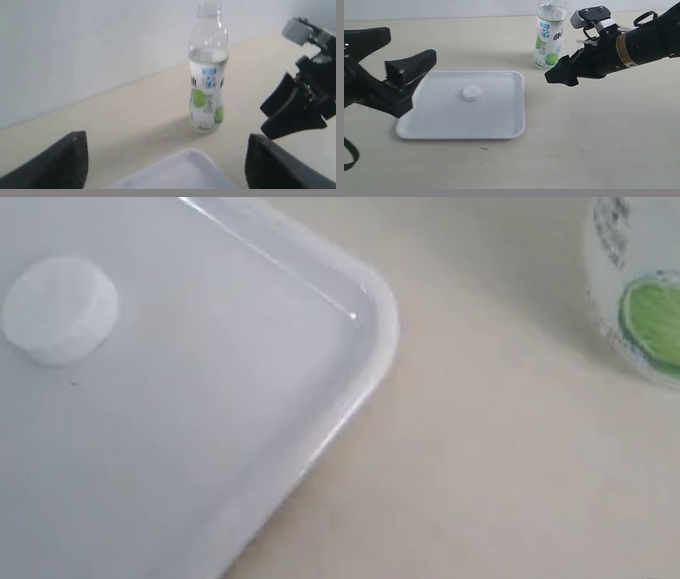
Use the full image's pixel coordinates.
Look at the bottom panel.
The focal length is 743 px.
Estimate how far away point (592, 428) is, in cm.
20.2
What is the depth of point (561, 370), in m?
0.211
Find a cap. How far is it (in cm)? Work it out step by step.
Pixel: (61, 309)
Endpoints: (19, 350), (100, 268)
Apparent size = √((100 - 19)² + (350 - 268)²) = 115 px
Physical size ≈ 4.0 cm
Distance from the camera = focal length · physical size / apparent size = 743 · 4.0 / 115 = 25.8 cm
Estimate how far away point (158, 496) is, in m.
0.234
